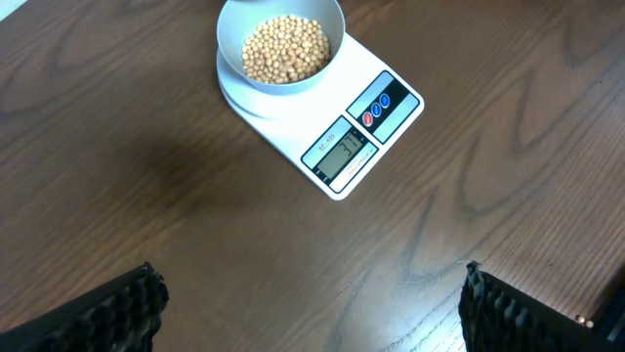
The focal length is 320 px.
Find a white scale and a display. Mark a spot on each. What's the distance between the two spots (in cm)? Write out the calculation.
White scale: at (333, 126), depth ≈ 34.1 cm
Display: at (348, 147), depth ≈ 34.0 cm
Offset across the image ≈ 2.7 cm
Depth offset = 34.1 - 34.0 = 0.1 cm
Distance = √(offset across the image² + depth offset²) = √(2.7² + 0.1²) = 2.7 cm
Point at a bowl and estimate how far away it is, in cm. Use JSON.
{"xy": [232, 16], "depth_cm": 31.0}
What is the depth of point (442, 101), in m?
0.37
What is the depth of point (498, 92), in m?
0.38
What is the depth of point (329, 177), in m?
0.33
